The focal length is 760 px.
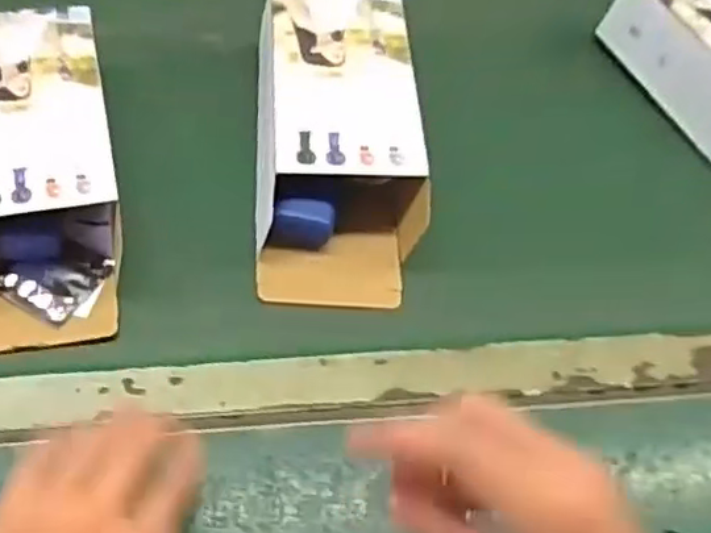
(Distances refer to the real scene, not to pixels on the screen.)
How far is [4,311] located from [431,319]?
397 mm

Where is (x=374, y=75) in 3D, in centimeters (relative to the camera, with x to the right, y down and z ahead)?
(0.7, -12.6, 56.7)

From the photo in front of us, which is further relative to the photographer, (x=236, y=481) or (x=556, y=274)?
(x=556, y=274)

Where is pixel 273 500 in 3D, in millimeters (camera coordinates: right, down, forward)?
(-46, 132, 414)

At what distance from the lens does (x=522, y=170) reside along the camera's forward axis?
0.706 metres

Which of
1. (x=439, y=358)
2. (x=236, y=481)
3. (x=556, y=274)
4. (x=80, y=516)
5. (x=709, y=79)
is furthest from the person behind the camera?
(x=556, y=274)

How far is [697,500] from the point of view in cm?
46.5

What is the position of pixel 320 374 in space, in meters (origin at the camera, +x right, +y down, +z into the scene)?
(-0.023, 0.068, 0.471)

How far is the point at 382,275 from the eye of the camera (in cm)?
52.4

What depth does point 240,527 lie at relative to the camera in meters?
0.402

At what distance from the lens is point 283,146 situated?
0.511 metres

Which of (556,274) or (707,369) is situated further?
(556,274)

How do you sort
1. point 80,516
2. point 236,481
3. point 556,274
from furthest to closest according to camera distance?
point 556,274
point 236,481
point 80,516

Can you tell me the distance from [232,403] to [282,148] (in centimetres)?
17.0

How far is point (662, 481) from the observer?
47.0 centimetres

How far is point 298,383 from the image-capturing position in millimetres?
465

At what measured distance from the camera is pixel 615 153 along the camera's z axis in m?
0.676

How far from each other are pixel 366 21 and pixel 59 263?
0.282 meters

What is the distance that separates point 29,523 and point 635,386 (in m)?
0.370

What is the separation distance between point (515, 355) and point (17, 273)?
0.323 m

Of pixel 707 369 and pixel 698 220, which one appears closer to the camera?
pixel 707 369

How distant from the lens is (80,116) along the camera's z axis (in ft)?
1.638

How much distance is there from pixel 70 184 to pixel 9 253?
0.063 metres
